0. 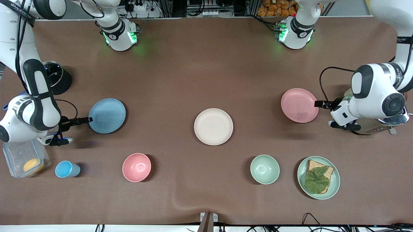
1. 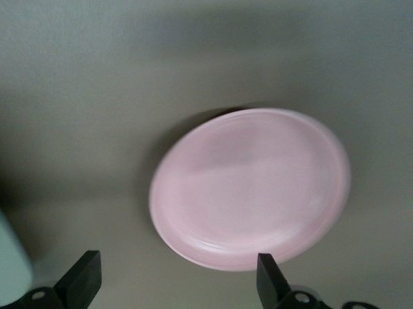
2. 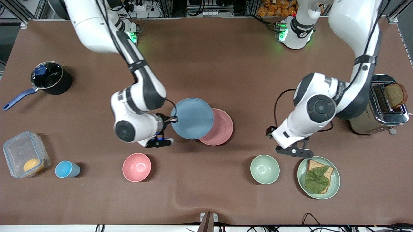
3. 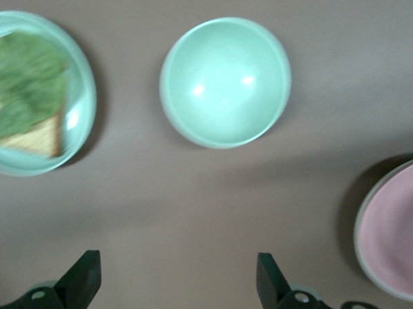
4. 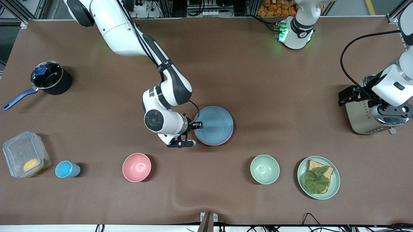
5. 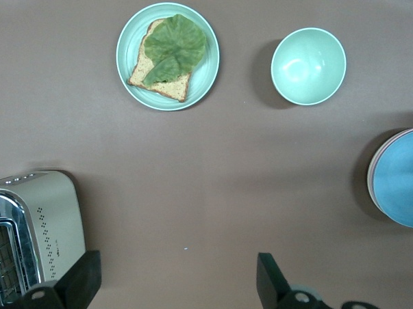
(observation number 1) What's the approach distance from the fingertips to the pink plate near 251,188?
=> Roughly 5.1 in
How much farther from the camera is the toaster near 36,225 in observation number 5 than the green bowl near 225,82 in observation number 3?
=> 3.9 in
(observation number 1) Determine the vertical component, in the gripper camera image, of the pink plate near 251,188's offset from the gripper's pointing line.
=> Up by 1.1 in
